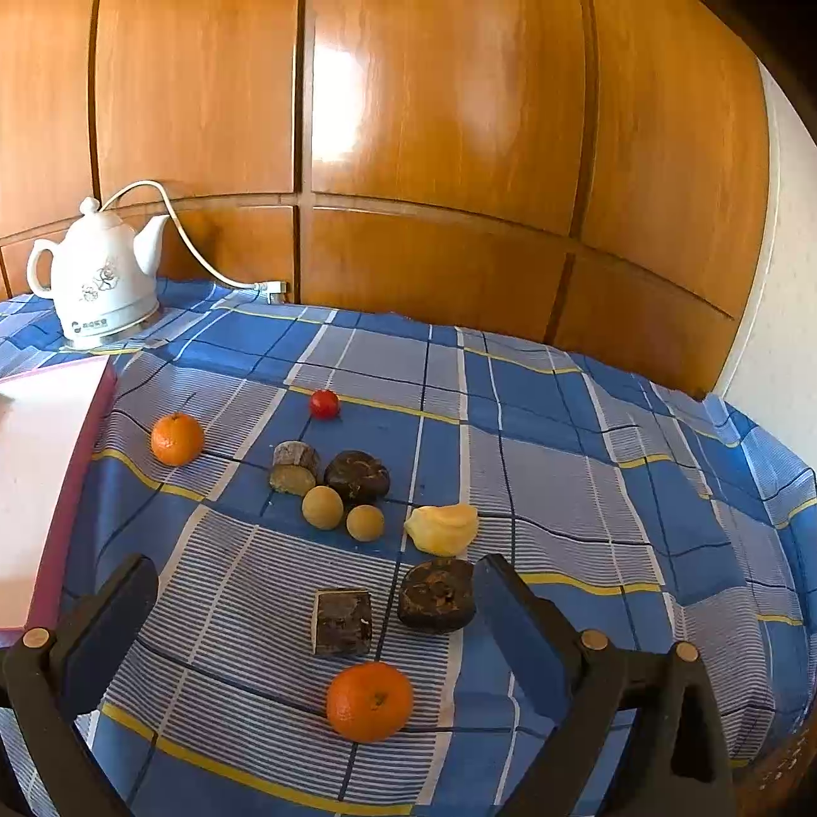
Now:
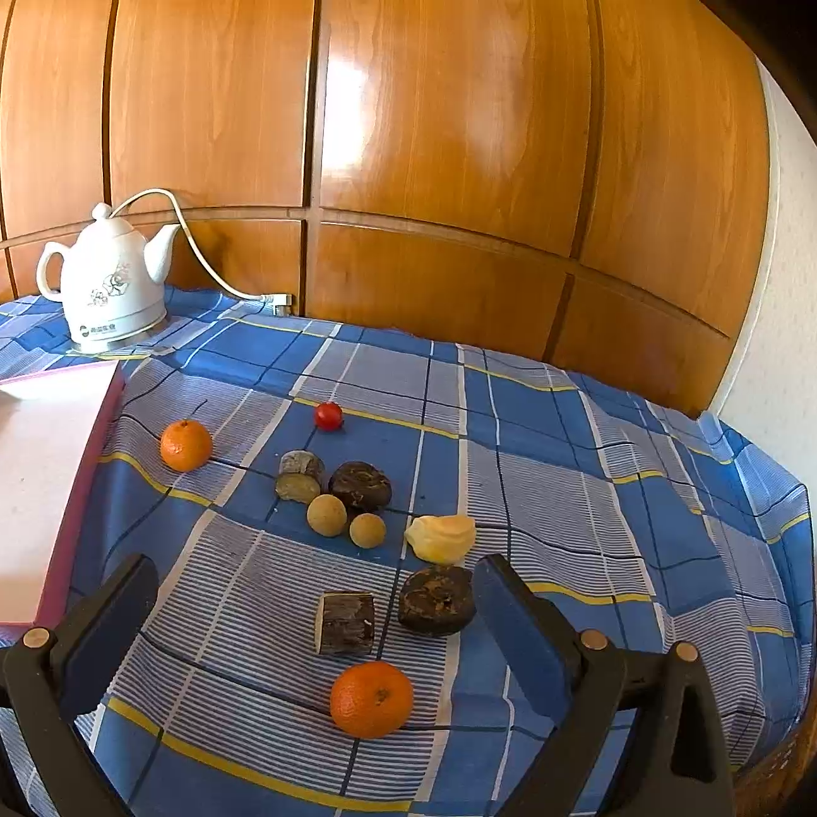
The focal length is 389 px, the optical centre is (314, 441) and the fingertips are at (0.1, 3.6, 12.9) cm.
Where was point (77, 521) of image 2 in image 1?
[68, 521]
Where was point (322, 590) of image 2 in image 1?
[318, 587]
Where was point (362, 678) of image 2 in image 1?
[359, 680]
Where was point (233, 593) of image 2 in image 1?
[226, 592]
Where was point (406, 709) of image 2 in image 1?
[405, 711]
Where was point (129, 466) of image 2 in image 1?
[120, 462]
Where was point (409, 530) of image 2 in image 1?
[409, 521]
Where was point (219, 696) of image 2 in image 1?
[213, 699]
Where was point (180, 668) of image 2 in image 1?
[173, 670]
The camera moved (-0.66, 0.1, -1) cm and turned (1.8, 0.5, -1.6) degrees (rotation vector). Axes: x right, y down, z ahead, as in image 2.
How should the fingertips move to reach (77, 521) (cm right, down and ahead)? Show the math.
In image 1: (68, 521)
Lens distortion: too large to triangulate
Depth: about 21.9 cm
Right of the camera: about -15.7 cm
Down from the camera: about 5.3 cm
Offset = (right, down, depth) - fingertips = (-15.7, 5.3, 21.9) - (0.1, 3.6, 12.9) = (-15.8, 1.7, 9.0) cm
If I closed now, would that point be between the fingertips? no
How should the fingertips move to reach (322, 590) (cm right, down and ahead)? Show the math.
In image 1: (318, 587)
Lens distortion: small
With the camera's turn undone = (318, 587) rotated by (-1.8, -0.5, 1.6) degrees = (310, 601)
Parallax in x = 310 - 322 = -12 px
Pixels from centre = 310 - 314 = -4 px
Depth = (focal length * move right - pixels from centre * move ahead) / parallax = (389 * (-0.66) - (-4) * (-1)) / (-12) = (-256.74 - 4) / (-12) = -260.74 / (-12) = 21.7 cm
Right of the camera: about 0.5 cm
Down from the camera: about 8.8 cm
Offset = (right, down, depth) - fingertips = (0.5, 8.8, 21.7) - (0.1, 3.6, 12.9) = (0.4, 5.2, 8.8) cm
If I closed now, would that point be between the fingertips? no
